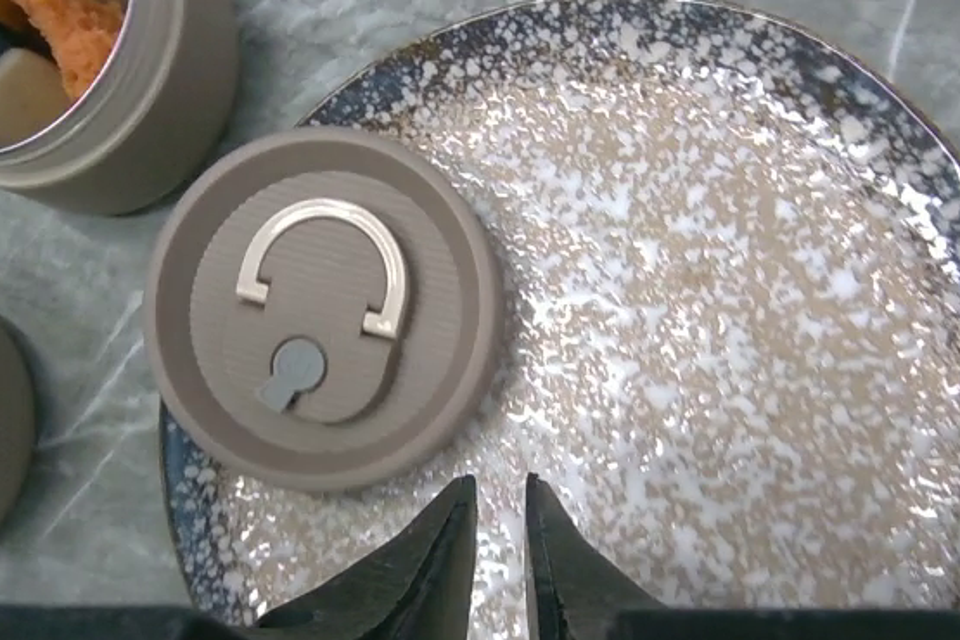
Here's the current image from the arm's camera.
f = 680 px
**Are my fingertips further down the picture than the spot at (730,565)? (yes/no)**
No

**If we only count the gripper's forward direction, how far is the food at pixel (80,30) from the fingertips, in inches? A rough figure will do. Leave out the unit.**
6

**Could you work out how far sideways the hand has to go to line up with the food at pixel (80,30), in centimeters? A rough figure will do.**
left 14

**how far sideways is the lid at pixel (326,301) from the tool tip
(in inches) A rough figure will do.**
left 2

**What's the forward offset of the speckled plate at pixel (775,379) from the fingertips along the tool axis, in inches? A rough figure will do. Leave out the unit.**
2

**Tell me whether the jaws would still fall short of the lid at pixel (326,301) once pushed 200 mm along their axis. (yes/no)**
No

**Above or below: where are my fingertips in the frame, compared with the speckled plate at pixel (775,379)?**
Below

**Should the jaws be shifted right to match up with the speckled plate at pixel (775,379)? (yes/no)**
Yes

